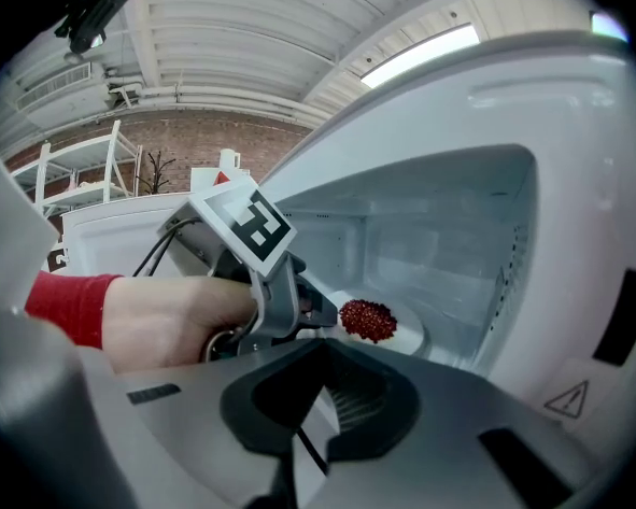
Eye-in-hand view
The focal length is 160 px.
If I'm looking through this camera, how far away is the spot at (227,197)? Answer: 0.091 metres, roughly.
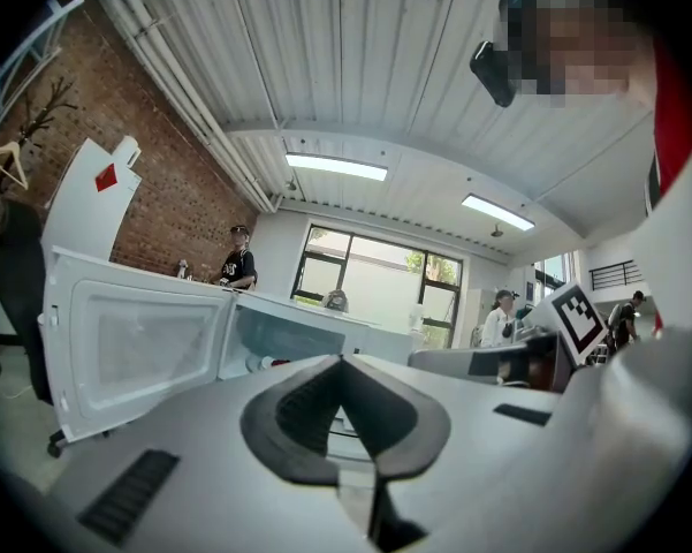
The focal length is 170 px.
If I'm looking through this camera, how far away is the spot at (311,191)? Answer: 2.754 metres, roughly.
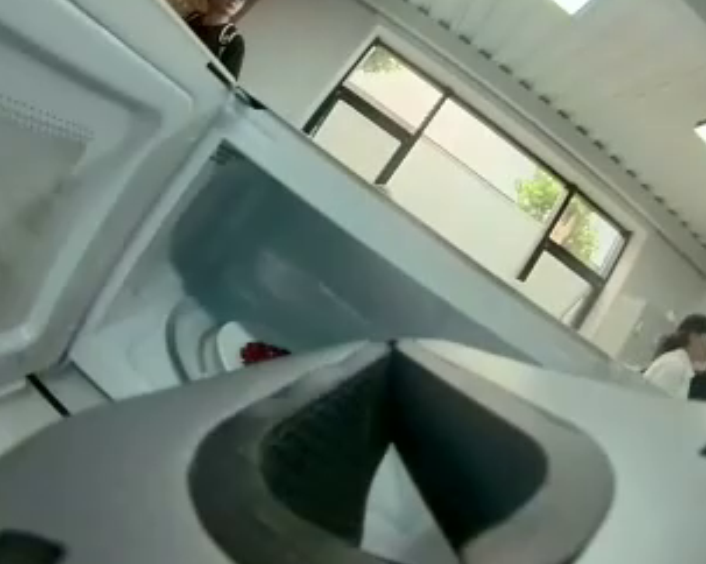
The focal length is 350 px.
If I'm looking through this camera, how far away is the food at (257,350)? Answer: 0.344 metres, roughly.
